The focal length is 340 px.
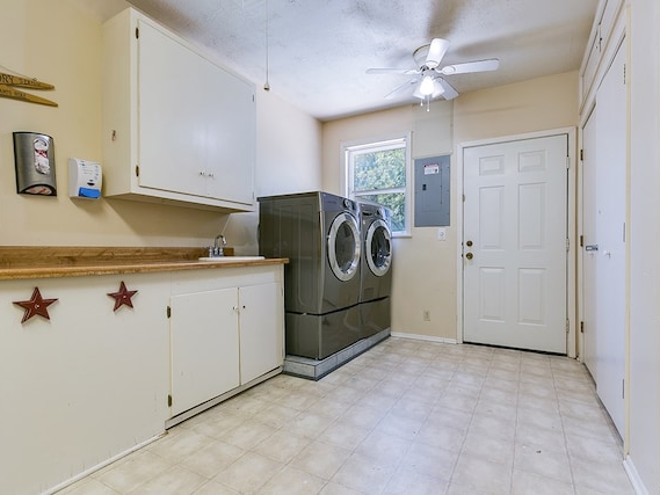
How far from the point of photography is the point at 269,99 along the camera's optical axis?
344 centimetres

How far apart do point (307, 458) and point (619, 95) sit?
92.3 inches

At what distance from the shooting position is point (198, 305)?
204 cm

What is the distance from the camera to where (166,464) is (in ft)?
5.28

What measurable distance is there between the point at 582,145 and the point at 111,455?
12.6 ft

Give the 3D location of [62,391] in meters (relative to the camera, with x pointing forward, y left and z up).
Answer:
(1.48, 1.10, -0.59)

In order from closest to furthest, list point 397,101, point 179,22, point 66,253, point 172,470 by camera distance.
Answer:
1. point 172,470
2. point 66,253
3. point 179,22
4. point 397,101

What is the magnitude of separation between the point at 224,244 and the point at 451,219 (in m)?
2.24

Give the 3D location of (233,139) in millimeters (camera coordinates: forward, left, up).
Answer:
(2571, 704, 797)

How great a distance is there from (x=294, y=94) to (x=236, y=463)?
317 centimetres

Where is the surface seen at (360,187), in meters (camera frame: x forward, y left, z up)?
(4.15, -0.37, 0.73)

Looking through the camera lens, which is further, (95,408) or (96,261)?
(96,261)

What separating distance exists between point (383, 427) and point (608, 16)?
263 cm

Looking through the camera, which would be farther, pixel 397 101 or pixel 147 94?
pixel 397 101

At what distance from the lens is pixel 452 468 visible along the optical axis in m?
1.53

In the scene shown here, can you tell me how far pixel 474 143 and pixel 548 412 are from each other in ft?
8.06

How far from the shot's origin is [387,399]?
2.25 metres

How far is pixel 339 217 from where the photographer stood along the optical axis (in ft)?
9.22

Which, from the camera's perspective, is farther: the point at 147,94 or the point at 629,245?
the point at 147,94

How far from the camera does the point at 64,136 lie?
195 centimetres

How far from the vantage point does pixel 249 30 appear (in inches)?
97.0

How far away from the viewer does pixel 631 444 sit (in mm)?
1437

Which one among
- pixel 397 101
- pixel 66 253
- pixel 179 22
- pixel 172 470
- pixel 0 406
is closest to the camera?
pixel 0 406
